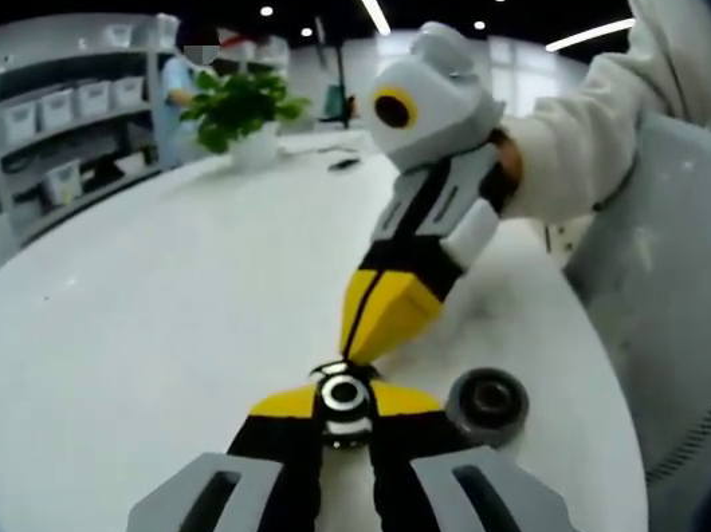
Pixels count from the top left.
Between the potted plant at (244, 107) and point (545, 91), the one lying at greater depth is point (545, 91).
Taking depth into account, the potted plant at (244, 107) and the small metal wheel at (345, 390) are 720 millimeters apart.
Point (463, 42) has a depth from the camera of 122 millimeters.
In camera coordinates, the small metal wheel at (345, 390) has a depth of 126 millimeters.
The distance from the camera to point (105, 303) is 209 millimeters.
